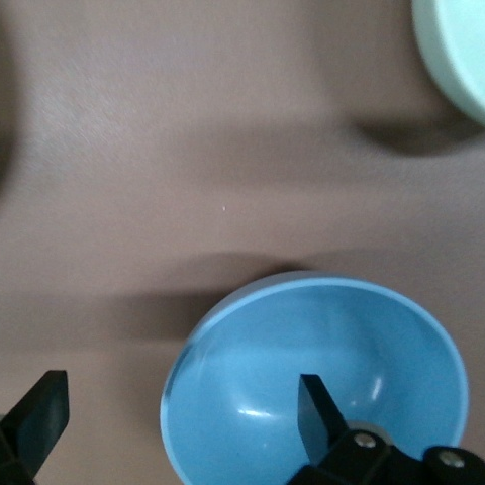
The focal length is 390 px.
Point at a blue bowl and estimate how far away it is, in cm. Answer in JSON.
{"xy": [390, 366], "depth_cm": 20.6}
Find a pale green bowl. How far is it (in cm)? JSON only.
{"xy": [473, 40], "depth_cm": 17.1}
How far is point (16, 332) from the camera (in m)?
0.224
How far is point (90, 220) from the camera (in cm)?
20.6
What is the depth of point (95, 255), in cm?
21.1
